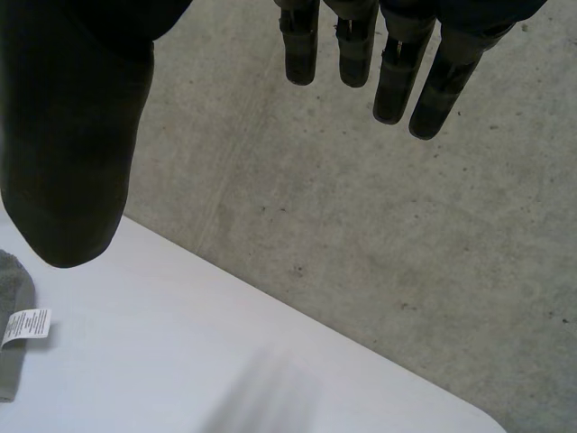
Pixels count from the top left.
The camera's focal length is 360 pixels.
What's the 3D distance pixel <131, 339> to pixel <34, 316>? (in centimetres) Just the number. 12
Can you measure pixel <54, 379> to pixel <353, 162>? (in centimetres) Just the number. 52
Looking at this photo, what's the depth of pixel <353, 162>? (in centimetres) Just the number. 64
